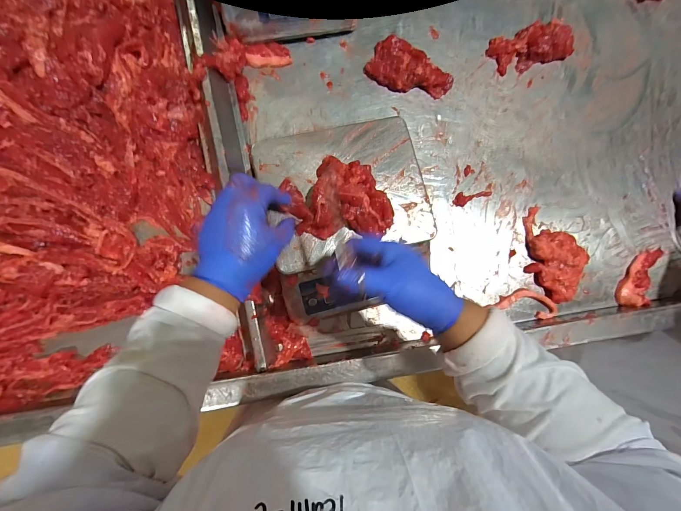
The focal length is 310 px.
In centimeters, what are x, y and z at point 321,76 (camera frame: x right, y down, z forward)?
(-3.6, -33.6, 58.7)

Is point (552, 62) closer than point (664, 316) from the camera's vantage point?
No

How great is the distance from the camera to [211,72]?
1.641 feet

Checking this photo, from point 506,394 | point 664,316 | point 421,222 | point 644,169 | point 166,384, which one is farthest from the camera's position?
point 644,169

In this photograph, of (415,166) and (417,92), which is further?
(417,92)

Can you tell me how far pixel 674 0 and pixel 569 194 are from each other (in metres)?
0.502

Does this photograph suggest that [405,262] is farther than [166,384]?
Yes

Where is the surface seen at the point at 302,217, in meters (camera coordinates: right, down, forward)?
(-0.050, -0.050, 0.407)

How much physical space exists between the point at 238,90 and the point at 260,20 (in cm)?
12.2

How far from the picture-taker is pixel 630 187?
60.0cm

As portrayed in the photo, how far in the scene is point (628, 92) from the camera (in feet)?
2.086

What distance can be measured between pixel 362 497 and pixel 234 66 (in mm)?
621

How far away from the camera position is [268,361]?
460 millimetres

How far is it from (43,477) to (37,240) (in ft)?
1.301

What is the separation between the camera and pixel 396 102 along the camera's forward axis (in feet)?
1.945

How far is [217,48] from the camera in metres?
0.535

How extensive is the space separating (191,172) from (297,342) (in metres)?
0.333

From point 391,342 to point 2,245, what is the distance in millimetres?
576

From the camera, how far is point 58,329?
1.534 feet

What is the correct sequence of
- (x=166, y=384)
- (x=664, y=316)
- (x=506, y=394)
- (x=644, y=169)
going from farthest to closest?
(x=644, y=169) → (x=664, y=316) → (x=506, y=394) → (x=166, y=384)

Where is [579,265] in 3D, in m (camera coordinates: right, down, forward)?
(0.425, 0.018, 0.554)

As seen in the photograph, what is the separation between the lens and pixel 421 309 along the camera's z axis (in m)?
0.308

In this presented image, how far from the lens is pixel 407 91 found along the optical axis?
1.952ft
